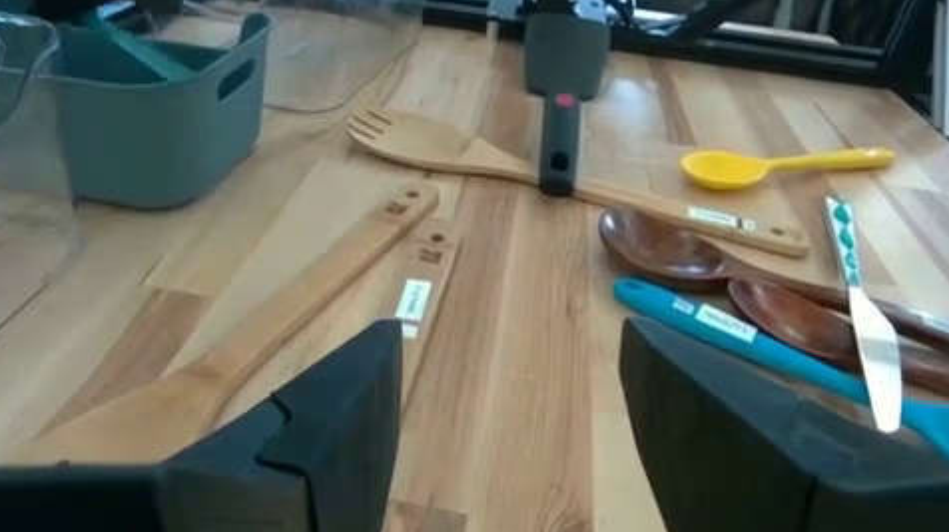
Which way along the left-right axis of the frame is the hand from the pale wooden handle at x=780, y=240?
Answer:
left
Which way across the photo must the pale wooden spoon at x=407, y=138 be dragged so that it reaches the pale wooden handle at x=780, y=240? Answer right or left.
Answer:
right
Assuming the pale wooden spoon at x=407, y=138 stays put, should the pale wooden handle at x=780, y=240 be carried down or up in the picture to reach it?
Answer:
up
